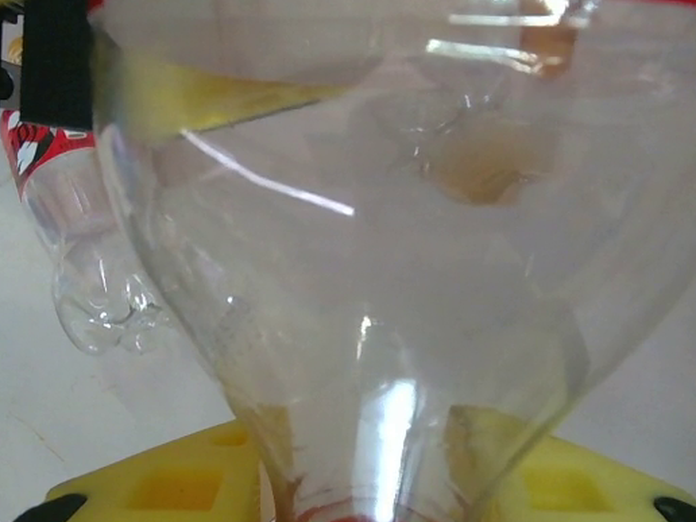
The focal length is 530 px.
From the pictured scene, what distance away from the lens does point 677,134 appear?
0.23 metres

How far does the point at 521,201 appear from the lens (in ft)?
0.78

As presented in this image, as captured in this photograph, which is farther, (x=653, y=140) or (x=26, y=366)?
(x=26, y=366)

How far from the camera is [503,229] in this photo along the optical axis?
236mm

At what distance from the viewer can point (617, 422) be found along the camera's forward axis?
0.21 m

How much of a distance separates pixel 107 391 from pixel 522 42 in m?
0.30

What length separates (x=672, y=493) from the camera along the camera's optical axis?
0.213ft

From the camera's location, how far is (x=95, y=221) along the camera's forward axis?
0.28m

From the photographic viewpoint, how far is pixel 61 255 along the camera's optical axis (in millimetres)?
277

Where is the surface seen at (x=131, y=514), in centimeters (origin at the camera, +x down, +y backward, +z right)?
(2.9, -6.1, -2.5)

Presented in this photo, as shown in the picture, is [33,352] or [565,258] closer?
[565,258]

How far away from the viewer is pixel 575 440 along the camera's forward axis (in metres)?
0.22

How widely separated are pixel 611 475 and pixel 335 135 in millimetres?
189

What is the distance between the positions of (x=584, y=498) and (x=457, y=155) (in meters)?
0.20

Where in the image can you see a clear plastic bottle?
(390, 197)

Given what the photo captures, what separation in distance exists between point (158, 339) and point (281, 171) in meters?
0.15

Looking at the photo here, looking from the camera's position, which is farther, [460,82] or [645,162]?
[460,82]

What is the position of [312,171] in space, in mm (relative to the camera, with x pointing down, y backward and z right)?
(-39, -229, -15)
